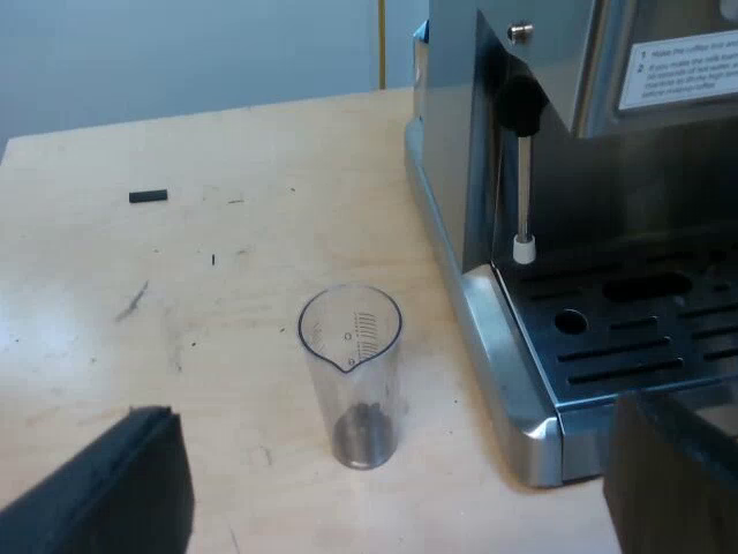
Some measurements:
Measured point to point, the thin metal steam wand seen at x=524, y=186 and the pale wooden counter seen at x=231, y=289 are 24 cm apart.
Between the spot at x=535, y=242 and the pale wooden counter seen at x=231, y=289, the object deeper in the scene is the pale wooden counter seen at x=231, y=289.
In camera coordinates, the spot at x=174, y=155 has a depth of 63 cm.
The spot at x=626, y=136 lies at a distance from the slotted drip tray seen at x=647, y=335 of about 11 cm.
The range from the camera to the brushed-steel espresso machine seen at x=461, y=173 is 41 cm.
